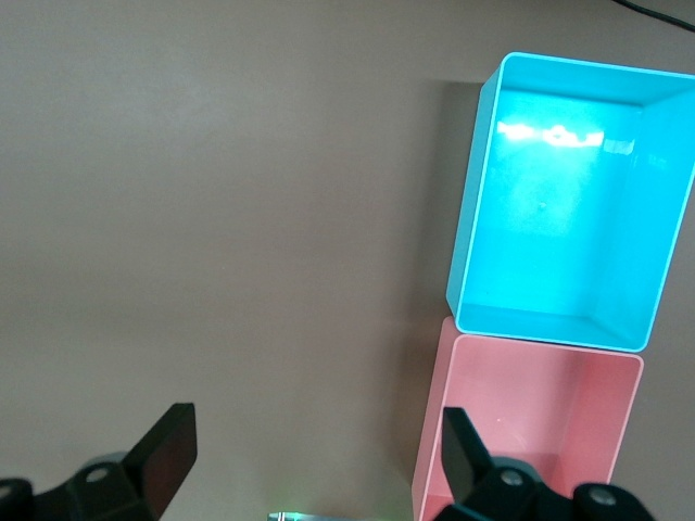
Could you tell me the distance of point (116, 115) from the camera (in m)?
0.555

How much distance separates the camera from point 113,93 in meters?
0.549

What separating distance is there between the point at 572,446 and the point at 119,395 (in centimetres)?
69.1

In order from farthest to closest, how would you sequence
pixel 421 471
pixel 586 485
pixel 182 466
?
pixel 421 471 → pixel 182 466 → pixel 586 485

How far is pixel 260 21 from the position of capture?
0.531m

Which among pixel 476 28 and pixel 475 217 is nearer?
pixel 475 217

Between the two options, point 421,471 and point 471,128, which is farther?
point 421,471

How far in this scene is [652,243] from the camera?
51.2 centimetres

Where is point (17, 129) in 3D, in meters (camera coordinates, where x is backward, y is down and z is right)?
(-0.559, -0.178, -0.446)

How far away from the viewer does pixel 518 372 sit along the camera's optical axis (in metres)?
0.626

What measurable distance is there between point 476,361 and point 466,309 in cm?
9.6

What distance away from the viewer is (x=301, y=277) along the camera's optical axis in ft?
1.964

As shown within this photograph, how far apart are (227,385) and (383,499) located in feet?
1.027

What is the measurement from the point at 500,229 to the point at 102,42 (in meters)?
0.581

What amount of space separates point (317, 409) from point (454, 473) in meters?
0.542

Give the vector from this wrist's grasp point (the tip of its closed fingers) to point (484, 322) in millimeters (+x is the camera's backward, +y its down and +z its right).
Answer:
(-377, 19, 184)

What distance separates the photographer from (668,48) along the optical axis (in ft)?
1.758

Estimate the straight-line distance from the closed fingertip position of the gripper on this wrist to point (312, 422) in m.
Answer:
0.519

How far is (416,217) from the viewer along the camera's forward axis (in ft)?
1.906

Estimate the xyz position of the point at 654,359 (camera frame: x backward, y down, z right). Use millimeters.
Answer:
(-622, 146, 455)

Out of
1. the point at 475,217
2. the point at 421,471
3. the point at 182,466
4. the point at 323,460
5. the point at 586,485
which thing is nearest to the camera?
the point at 586,485

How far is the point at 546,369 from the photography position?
2.050 ft

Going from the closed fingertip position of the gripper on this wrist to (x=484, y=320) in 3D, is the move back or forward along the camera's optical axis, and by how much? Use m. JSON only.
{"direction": "forward", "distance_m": 0.385}

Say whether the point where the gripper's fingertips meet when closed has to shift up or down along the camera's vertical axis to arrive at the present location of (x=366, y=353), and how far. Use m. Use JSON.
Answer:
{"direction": "down", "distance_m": 0.075}

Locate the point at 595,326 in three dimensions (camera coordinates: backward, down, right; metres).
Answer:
(-0.573, 0.088, 0.337)

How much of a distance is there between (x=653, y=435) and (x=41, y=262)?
954mm

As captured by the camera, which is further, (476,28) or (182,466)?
(476,28)
